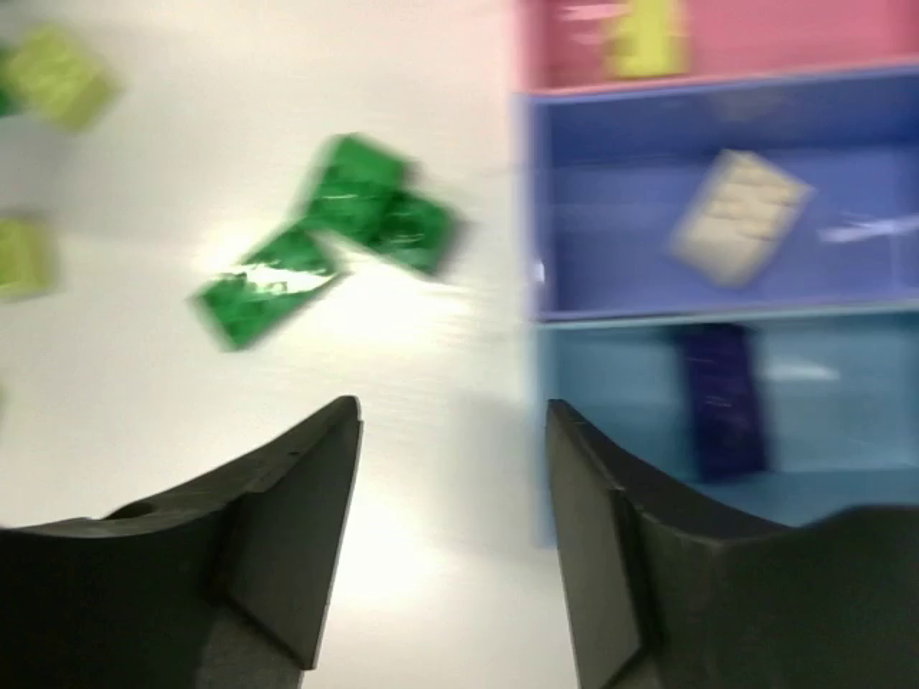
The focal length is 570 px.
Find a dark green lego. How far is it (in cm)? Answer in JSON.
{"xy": [289, 272], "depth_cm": 26.1}
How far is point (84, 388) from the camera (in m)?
0.277
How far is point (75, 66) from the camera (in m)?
0.254
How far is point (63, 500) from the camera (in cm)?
27.8
